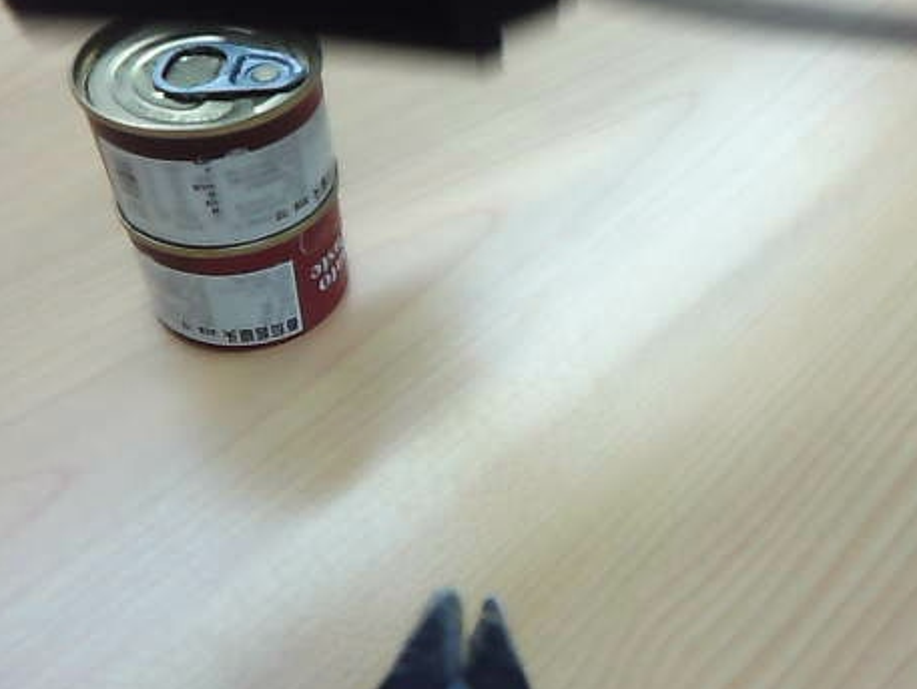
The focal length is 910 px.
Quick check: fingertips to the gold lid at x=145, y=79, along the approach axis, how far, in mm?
143
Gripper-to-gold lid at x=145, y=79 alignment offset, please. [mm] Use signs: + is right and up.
[-88, 14]
